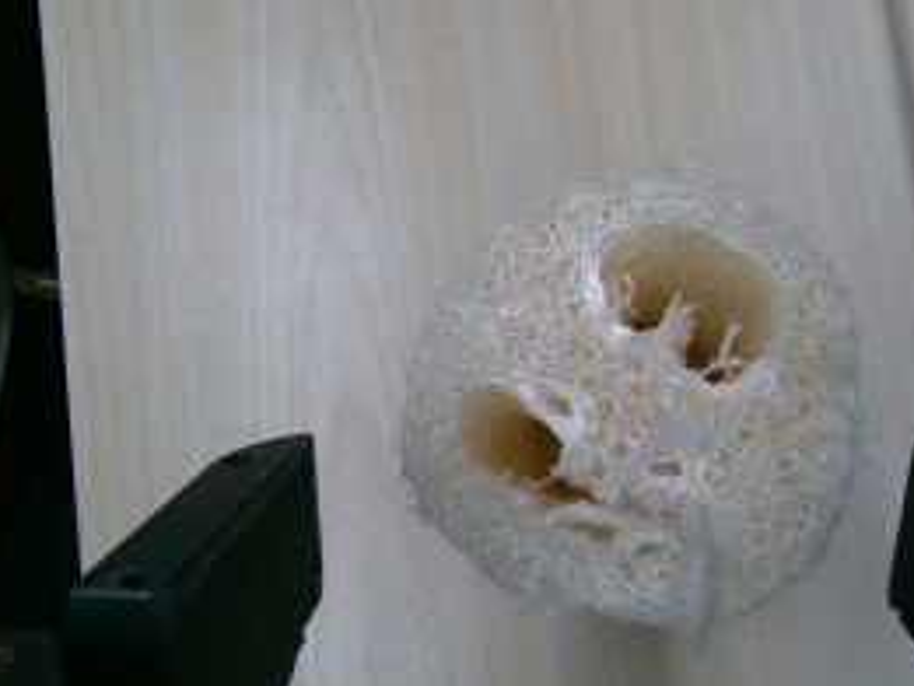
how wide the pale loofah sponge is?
approx. 2.2in
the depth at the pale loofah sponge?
approx. 3.8in
